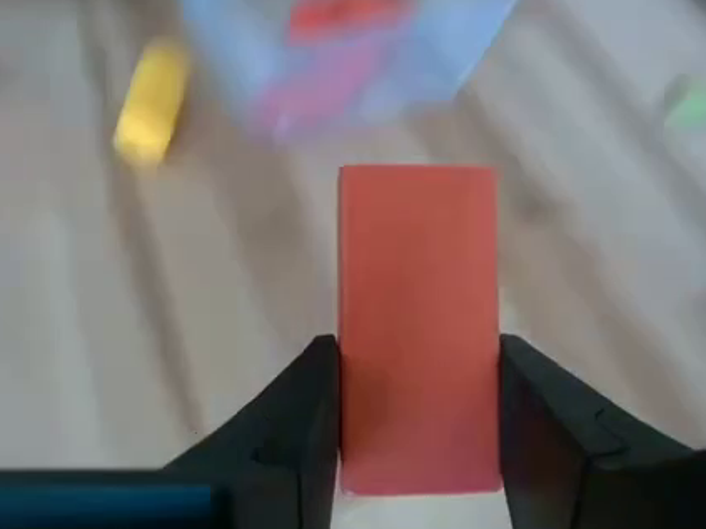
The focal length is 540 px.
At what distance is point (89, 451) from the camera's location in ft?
0.758

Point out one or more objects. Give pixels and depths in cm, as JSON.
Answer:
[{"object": "red bar block", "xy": [419, 301], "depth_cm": 10.1}]

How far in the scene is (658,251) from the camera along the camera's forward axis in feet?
1.182

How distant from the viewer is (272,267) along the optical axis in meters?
0.295

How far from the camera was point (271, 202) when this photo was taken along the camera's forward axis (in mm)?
316

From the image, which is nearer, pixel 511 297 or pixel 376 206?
pixel 376 206

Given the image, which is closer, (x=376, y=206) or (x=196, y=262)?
(x=376, y=206)

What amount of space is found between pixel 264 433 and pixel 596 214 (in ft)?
1.150

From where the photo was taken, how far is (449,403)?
9.9 centimetres

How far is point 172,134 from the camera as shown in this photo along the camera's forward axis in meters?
0.326

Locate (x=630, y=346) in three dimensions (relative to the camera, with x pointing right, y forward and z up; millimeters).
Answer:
(163, 318, -48)

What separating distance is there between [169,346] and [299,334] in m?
0.064

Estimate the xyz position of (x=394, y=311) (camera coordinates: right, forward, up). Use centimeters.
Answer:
(0.8, 10.1, -0.9)

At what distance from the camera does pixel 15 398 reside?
0.773ft

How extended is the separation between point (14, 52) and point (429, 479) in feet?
1.208

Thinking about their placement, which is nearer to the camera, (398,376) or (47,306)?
(398,376)

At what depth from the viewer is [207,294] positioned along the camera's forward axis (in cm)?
27.9
